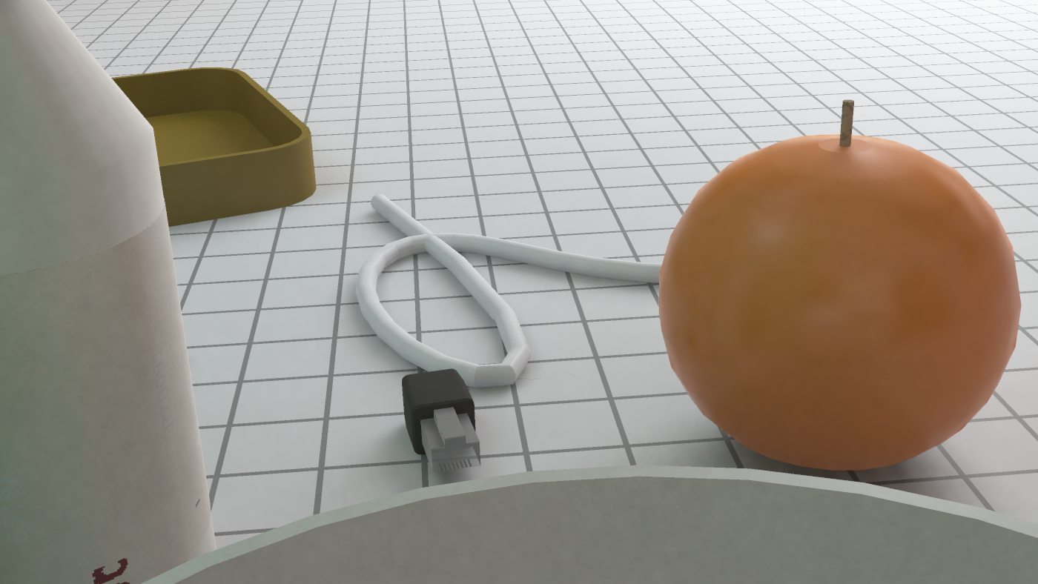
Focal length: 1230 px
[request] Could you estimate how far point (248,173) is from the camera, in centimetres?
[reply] Close to 47.2 cm.
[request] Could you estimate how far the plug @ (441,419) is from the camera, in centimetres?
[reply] Close to 29.7 cm.
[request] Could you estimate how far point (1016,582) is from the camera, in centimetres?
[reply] Close to 15.7 cm.
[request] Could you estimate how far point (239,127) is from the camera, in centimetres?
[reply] Close to 58.4 cm.
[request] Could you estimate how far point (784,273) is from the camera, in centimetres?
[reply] Close to 25.7 cm.
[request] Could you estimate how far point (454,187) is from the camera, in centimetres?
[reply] Close to 50.1 cm.
